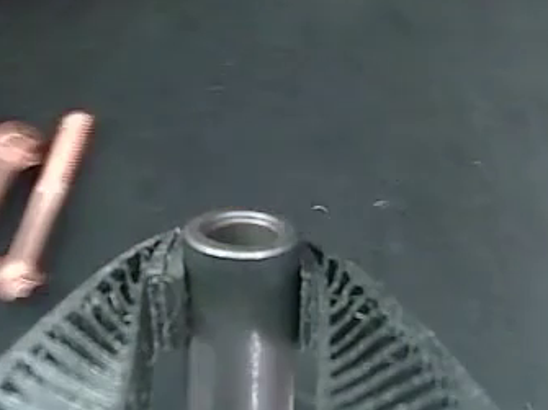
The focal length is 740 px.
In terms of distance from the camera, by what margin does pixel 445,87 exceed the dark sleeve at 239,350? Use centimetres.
Looks like 13.5 cm.

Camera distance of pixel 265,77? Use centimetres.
About 26.9 cm from the camera.

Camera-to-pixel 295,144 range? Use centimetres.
Looks like 27.3 cm.

